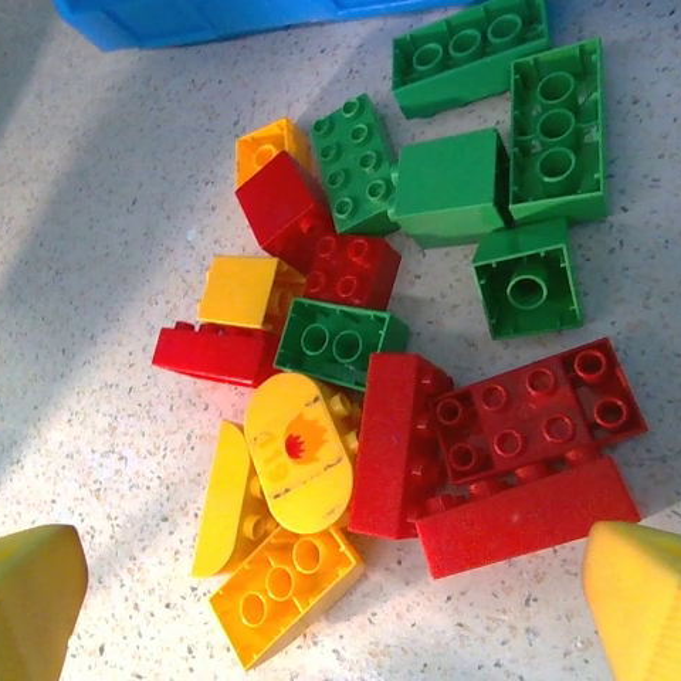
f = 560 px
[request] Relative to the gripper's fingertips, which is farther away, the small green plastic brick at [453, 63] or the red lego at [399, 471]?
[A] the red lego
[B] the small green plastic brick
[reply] B
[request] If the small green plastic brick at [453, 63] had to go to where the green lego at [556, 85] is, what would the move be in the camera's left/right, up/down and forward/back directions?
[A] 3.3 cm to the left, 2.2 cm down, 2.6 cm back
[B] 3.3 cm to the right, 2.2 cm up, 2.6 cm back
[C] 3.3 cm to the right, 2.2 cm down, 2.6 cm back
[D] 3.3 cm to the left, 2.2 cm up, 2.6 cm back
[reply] C
